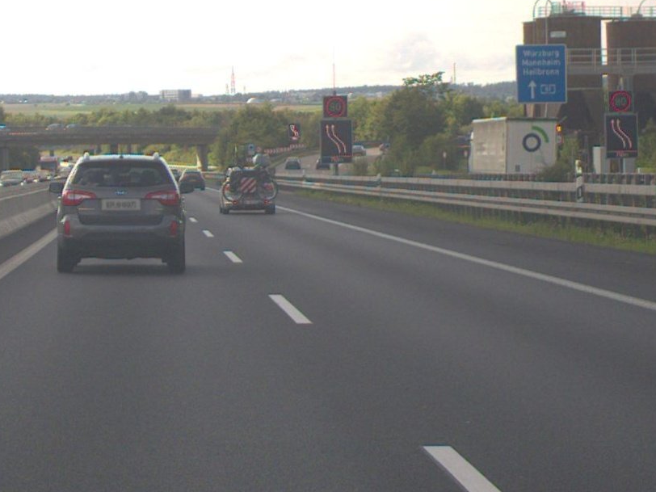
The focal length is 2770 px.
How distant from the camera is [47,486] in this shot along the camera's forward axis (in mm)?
13114

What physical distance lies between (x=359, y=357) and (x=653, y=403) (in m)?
4.39

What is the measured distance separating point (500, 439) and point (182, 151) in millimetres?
23140

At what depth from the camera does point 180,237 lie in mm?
37791

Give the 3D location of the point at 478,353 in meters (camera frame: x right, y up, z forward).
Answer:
(1.22, -0.86, 22.56)

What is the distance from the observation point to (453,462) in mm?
14311

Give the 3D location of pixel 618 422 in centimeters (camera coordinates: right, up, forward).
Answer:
(172, -104, 1662)

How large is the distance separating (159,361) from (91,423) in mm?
5239

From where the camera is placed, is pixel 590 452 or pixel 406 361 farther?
pixel 406 361

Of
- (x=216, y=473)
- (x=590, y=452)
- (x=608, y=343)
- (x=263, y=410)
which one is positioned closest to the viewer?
(x=216, y=473)

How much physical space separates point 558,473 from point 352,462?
3.74ft

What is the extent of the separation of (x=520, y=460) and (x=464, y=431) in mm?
1560

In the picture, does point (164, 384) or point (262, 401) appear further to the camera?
point (164, 384)

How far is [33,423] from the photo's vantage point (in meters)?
16.3

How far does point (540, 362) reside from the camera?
70.1ft

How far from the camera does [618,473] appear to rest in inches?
549

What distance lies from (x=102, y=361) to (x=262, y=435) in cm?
602

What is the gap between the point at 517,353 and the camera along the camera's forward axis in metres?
22.4

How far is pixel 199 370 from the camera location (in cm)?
2043

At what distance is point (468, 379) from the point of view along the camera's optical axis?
1967 centimetres

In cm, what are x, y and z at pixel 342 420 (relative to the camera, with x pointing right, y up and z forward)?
(9, -105, 1673)

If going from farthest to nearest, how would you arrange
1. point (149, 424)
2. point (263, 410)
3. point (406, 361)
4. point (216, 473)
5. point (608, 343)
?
point (608, 343) → point (406, 361) → point (263, 410) → point (149, 424) → point (216, 473)

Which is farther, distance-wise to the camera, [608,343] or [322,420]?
[608,343]
